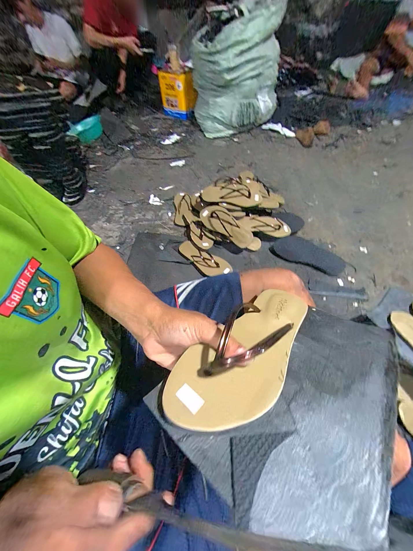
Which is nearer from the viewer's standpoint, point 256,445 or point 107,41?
point 256,445

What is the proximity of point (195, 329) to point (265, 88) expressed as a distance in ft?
5.30

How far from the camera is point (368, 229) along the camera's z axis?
82.6 centimetres

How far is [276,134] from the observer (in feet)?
4.27

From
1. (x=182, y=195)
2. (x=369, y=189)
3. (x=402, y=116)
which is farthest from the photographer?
(x=402, y=116)

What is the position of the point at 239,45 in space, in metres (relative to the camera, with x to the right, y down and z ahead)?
(0.161, -1.115, 0.941)

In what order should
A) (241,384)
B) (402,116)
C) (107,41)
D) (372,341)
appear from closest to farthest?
(241,384) → (372,341) → (107,41) → (402,116)

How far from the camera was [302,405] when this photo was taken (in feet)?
0.59

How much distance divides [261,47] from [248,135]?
0.41 metres

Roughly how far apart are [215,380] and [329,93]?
2292 millimetres

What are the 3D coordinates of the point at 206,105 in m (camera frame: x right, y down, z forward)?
(-0.003, -1.071, 1.220)

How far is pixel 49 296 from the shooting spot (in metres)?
0.22

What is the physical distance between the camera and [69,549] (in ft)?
0.47

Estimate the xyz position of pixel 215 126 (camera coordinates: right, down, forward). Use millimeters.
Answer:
(60, -983, 1283)

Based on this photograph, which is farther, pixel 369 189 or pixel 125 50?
pixel 125 50

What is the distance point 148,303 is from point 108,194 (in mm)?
1028

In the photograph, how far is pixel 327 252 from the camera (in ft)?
2.50

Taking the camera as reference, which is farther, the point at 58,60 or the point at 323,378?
the point at 58,60

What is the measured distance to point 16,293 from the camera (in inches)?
7.36

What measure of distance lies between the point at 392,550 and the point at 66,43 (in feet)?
9.62

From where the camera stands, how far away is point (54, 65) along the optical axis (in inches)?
61.99

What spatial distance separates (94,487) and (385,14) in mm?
3072

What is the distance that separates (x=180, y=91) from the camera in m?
1.27
